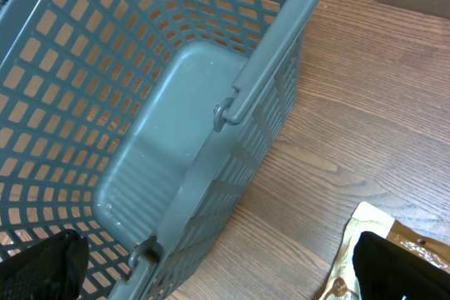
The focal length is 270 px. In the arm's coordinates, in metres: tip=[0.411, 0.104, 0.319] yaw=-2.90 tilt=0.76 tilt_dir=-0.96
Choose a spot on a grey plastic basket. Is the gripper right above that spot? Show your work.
Grey plastic basket: pixel (104, 147)
Spot straight below the gripper: (282, 224)
Error right in the picture ≈ -0.279 m
Error up in the picture ≈ 0.119 m
Picture right, in the arm's axes = (cos(yaw), sin(yaw)) = (cos(-2.90), sin(-2.90)) = (-0.971, -0.239)
Picture up, in the arm's axes = (-sin(yaw), cos(yaw)) = (0.239, -0.971)
Move = error right × picture right + error up × picture up = -0.279 × (-0.971, -0.239) + 0.119 × (0.239, -0.971) = (0.299, -0.049) m
Target = tip + move = (0.411, 0.104) + (0.299, -0.049) = (0.710, 0.055) m
Length of the move = √(0.299² + (-0.049)²) = 0.303 m
Lined up (within 0.02 m)? 0.303 ≥ 0.02, so no
